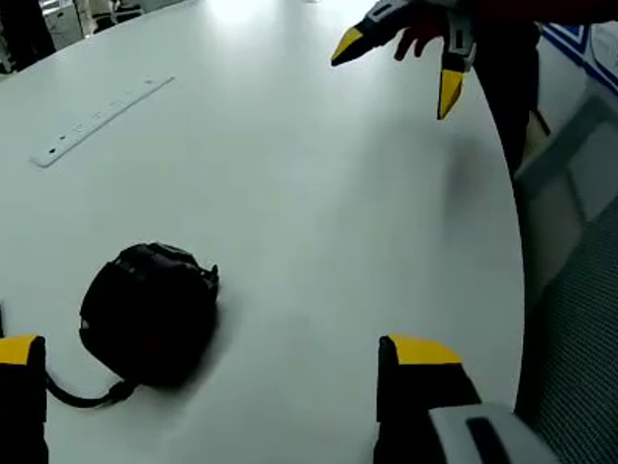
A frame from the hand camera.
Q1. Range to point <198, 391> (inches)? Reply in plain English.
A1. Its depth is about 7.7 inches.

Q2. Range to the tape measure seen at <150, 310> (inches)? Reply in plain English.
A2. Its depth is about 6.0 inches.

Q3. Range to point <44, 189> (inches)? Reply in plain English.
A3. Its depth is about 11.8 inches.

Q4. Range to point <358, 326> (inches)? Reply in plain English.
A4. Its depth is about 9.6 inches.

